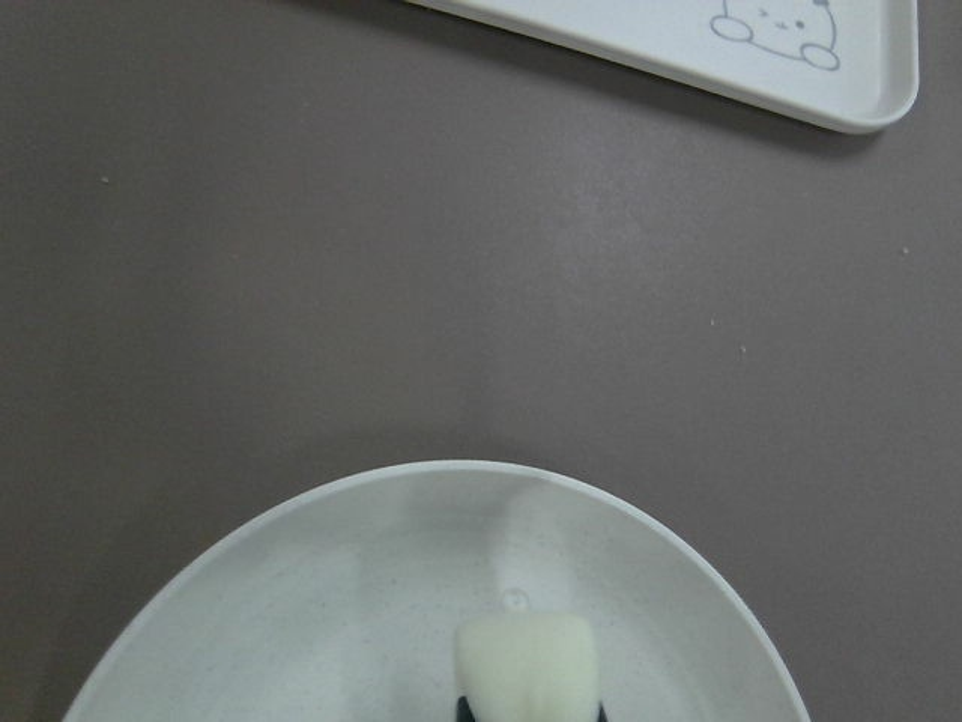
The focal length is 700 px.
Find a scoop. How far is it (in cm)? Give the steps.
Pixel: (526, 665)
Endpoints: (456, 667), (597, 667)
Size in the image = 597 - 456 = 141 px
Physical size ≈ 3.1 cm
Distance from the camera = focal length × physical size / size in the image = 700 × 3.1 / 141 = 15.4 cm
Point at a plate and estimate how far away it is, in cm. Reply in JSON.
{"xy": [322, 612], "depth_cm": 19.5}
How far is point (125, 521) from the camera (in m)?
0.199
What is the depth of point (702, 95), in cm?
28.3
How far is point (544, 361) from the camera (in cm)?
23.7
